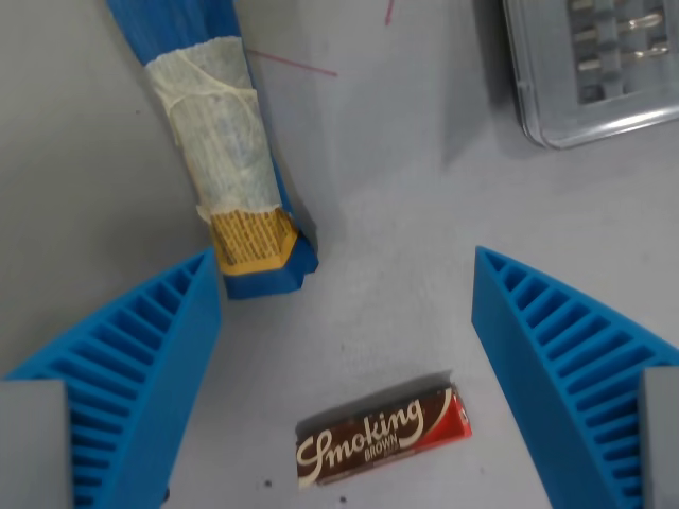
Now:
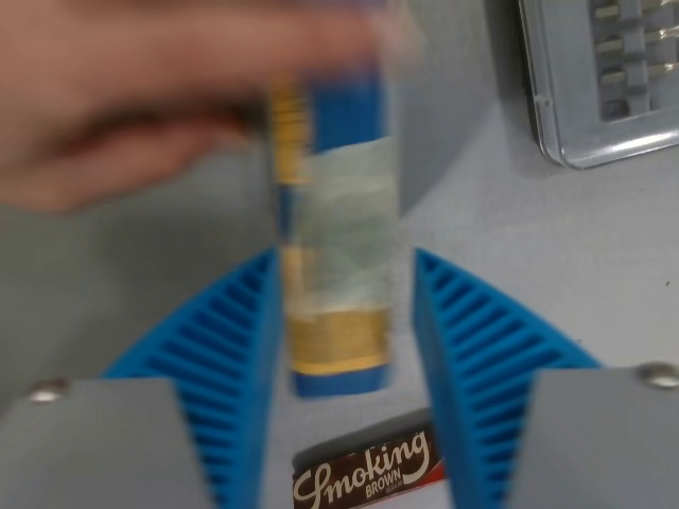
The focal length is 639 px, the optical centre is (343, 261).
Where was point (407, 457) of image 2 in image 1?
[403, 423]
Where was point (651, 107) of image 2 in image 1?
[624, 91]
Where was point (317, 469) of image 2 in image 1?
[319, 435]
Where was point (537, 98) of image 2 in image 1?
[520, 83]
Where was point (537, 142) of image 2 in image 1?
[520, 125]
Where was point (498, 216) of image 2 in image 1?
[486, 196]
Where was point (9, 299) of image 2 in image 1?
[31, 275]
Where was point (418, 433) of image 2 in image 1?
[413, 400]
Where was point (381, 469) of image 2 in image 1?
[379, 434]
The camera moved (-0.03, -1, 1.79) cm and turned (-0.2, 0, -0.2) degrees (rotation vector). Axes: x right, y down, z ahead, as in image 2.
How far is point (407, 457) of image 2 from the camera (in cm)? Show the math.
In image 1: (403, 423)
Lens distortion: small
With the camera's turn undone = (403, 423) rotated by (0.2, 0, 0.2) degrees = (402, 421)
Parallax in y = 421 - 457 = -36 px
Pixels from centre = 421 - 261 = 160 px
Depth = (focal length · move down - pixels from centre · move ahead) / parallax = (639 · (-1) - 160 · 1.79) / (-36) = (-639 - 286.4) / (-36) = -925.4 / (-36) = 25.7 cm
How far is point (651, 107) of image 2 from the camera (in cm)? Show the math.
In image 1: (624, 91)
Lens distortion: small
With the camera's turn undone = (624, 91) rotated by (0.2, 0, 0.2) degrees = (625, 90)
Parallax in x = 625 - 651 = -26 px
Pixels from centre = 625 - 343 = 282 px
Depth = (focal length · move right - pixels from centre · move ahead) / parallax = (639 · (-0.03) - 282 · 1.79) / (-26) = (-19.17 - 504.78) / (-26) = -523.95 / (-26) = 20.2 cm
